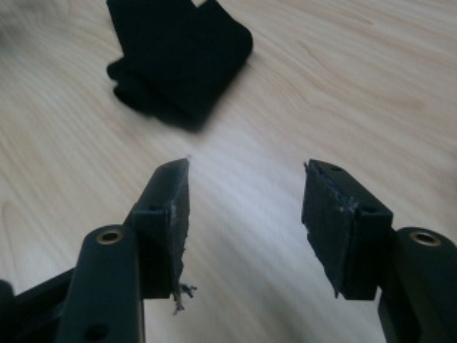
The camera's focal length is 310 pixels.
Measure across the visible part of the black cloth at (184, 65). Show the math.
True size: about 9.8 cm
Edge pixels: (110, 65), (243, 65)
Apparent size = 243 - 110 = 133 px
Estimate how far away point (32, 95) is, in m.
0.229
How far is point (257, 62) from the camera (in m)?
0.227
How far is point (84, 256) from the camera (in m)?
0.064
